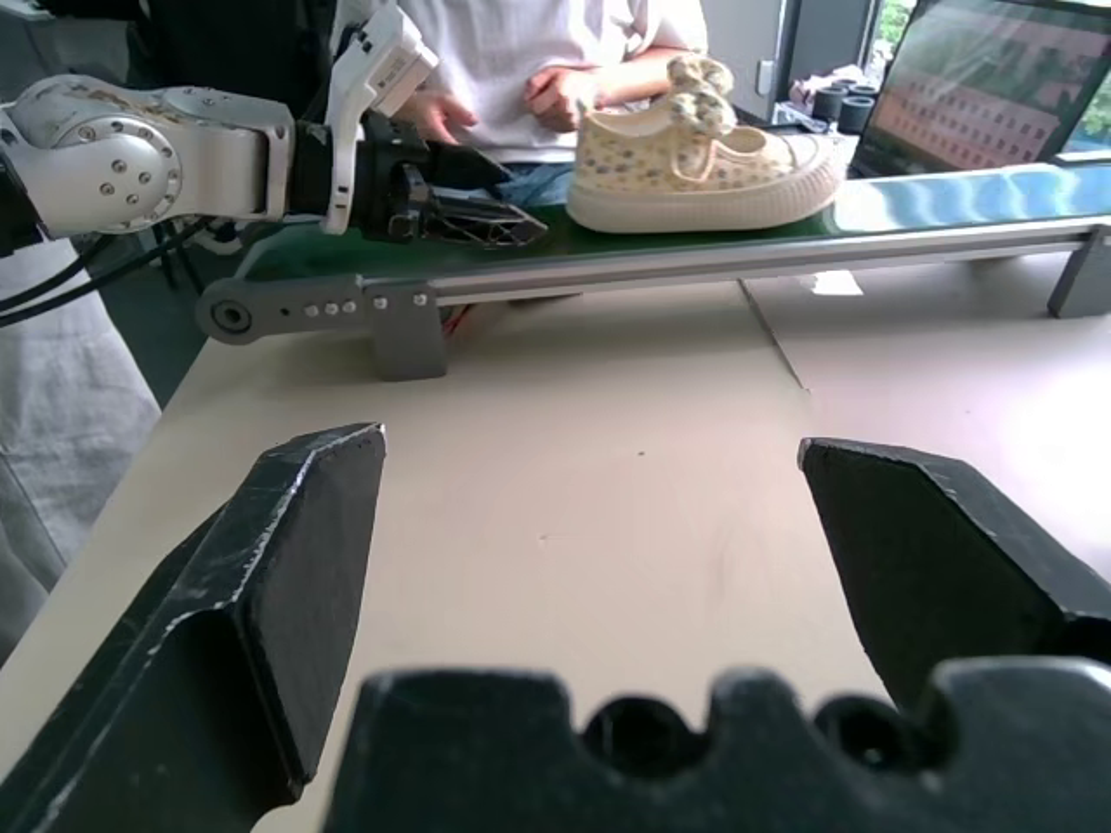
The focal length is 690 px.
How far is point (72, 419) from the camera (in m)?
0.615
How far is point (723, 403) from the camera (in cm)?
38.1
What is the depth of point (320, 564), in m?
0.074
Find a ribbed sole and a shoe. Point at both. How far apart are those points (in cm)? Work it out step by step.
Ribbed sole: pixel (788, 200), depth ≈ 37.7 cm
Shoe: pixel (672, 165), depth ≈ 36.3 cm
Offset across the image ≈ 6.8 cm
Depth offset = 37.7 − 36.3 = 1.4 cm
Distance = √(offset across the image² + depth offset²) = √(6.8² + 1.4²) = 6.9 cm
